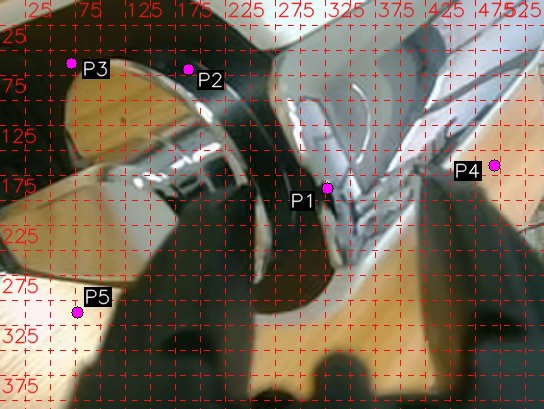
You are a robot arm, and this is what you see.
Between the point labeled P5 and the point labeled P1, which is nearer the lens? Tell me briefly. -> Going with the point labeled P1.
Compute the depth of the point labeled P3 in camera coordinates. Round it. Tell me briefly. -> Roughly 16 centimeters.
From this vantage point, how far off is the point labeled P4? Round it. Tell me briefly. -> Roughly 77 centimeters.
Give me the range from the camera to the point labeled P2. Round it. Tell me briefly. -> About 13 centimeters from the camera.
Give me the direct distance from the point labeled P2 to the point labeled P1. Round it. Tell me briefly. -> Just about 4 centimeters.
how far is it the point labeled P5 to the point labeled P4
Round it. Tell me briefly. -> Estimated: 62 centimeters.
